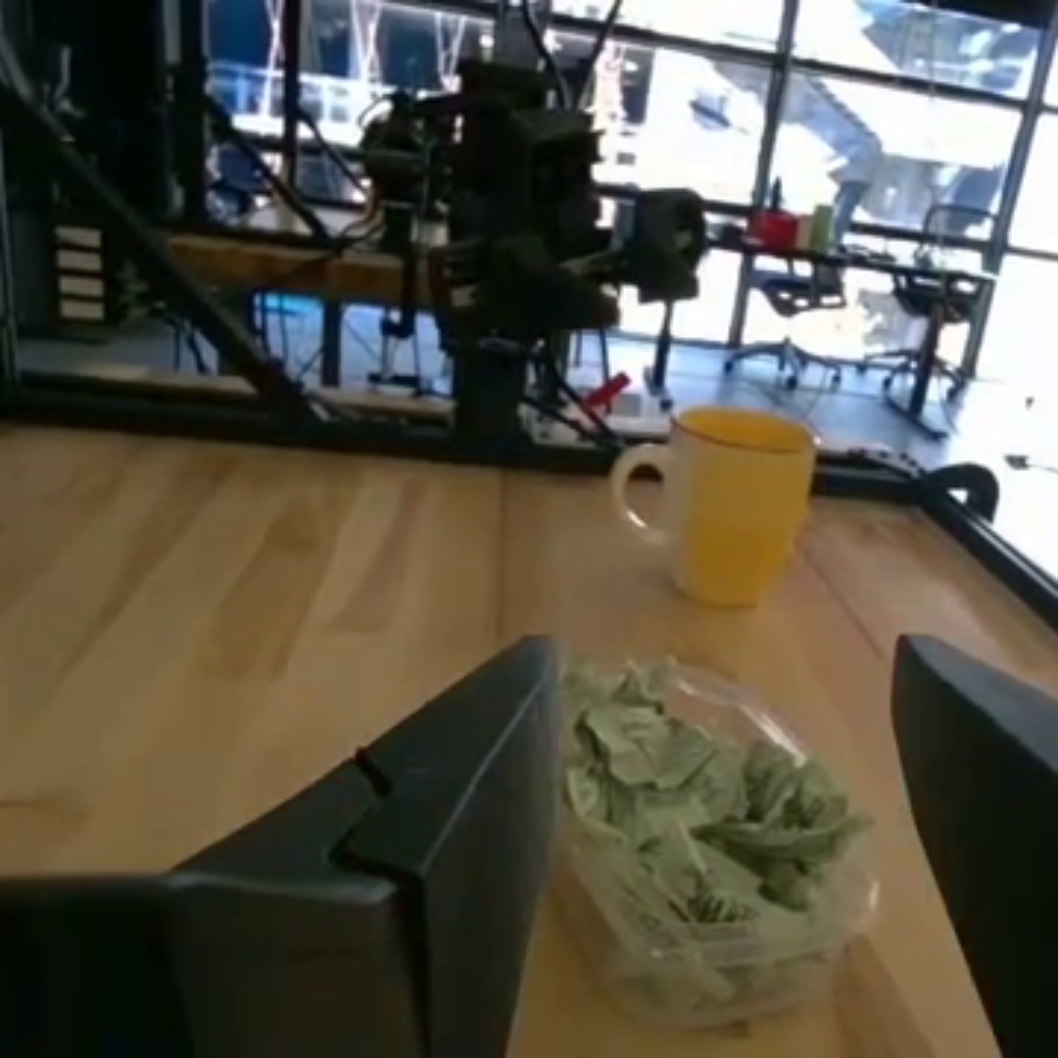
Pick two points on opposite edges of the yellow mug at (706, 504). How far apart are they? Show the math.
Real size ≈ 11.4 cm
Endpoints: (690, 597), (724, 409)
Size in pixels = √((724 − 690)² + (597 − 409)²) = 191 px
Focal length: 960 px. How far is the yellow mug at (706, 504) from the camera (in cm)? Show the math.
Distance from the camera = focal length × real size ÷ size in pixels = 960 × 11.4 ÷ 191 = 57.3 cm
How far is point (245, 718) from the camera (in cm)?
39.5
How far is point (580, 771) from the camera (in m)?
0.324
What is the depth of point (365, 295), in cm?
163.6
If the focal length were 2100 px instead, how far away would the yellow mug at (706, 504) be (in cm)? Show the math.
Distance from the camera = focal length × real size ÷ size in pixels = 2100 × 11.4 ÷ 191 = 125.3 cm
